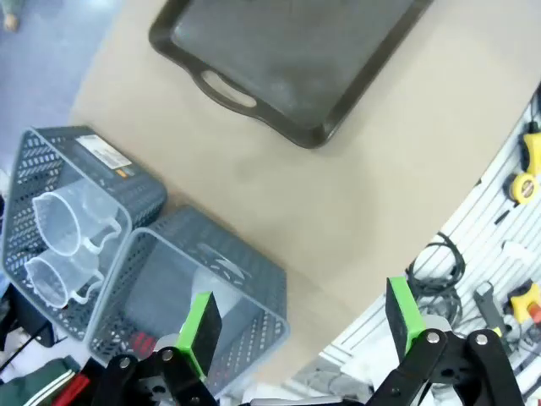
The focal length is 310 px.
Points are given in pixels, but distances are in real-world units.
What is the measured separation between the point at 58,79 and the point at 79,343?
1.545 meters

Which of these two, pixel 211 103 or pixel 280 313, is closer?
pixel 280 313

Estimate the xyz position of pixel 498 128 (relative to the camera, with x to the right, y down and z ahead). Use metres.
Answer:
(0.337, -0.118, 0.361)

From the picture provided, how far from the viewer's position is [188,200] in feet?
1.470

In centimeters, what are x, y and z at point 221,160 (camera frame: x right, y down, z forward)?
(-7.3, -6.7, 42.4)

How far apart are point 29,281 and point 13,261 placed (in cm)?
5.0

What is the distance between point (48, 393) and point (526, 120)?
1.710m

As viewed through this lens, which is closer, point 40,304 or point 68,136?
point 68,136

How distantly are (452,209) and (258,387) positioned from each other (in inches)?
65.33

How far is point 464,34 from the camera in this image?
32.4cm

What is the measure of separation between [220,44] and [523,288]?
0.836 meters

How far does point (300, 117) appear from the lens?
1.279ft

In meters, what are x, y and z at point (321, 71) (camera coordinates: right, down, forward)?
(0.063, -0.176, 0.366)

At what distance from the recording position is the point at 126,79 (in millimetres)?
397

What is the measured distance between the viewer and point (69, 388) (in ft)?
3.050

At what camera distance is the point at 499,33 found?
1.022 feet

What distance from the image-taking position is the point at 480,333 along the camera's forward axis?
80 millimetres

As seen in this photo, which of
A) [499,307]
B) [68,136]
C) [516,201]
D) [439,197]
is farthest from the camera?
[499,307]

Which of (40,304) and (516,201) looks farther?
(516,201)

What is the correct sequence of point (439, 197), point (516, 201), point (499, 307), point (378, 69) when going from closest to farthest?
point (378, 69) → point (439, 197) → point (516, 201) → point (499, 307)

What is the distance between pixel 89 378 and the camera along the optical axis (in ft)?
3.554

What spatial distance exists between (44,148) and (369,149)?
481 mm

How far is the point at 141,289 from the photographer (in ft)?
1.666
